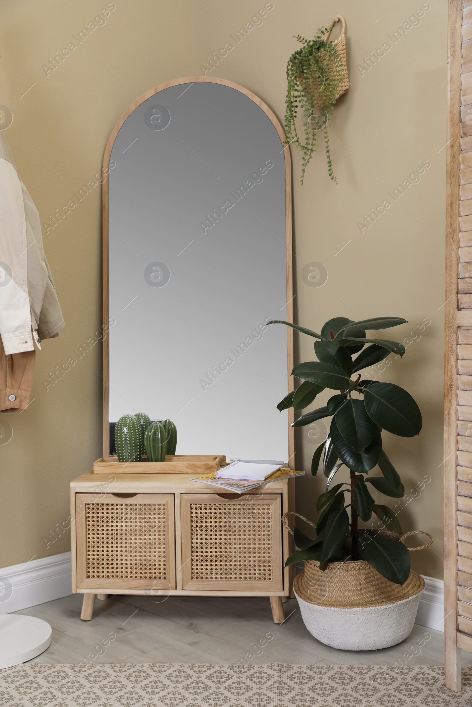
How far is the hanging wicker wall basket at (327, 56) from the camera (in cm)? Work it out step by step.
Edge pixels: (340, 16), (315, 107)
Actual span ≈ 37.2 cm
Span in the image = √((340 - 315)² + (107 - 16)²) = 94 px
Focal length ≈ 560 px
Depth = focal length · actual span / span in the image = 560 · 37.2 / 94 = 221.6 cm
